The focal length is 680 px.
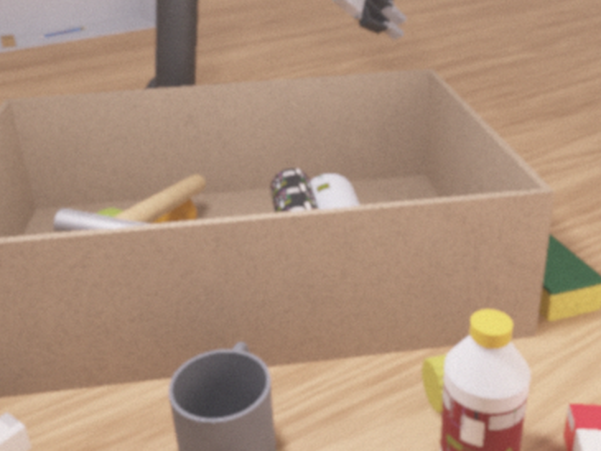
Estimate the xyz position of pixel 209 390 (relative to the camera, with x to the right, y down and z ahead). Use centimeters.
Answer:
(-8.0, 14.5, 61.4)

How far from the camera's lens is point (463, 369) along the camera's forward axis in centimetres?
51.7

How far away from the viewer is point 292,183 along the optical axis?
32.42 inches

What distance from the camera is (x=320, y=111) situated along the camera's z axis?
98.1 centimetres

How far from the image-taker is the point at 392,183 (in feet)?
3.38

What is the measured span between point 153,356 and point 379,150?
0.50 metres

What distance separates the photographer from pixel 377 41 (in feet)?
5.77

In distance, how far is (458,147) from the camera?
87.2 centimetres

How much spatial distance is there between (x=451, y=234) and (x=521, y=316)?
0.13m

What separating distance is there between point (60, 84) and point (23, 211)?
680 mm

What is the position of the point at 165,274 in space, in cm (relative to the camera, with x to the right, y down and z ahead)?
(-12.3, 4.3, 62.7)

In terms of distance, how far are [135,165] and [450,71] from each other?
0.82 m

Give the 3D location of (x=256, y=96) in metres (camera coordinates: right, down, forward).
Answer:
(-0.063, -0.184, 0.959)

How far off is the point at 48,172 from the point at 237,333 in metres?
0.47

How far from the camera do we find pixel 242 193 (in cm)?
102.3

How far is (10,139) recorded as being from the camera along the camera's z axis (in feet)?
3.01

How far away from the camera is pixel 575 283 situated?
28.52 inches
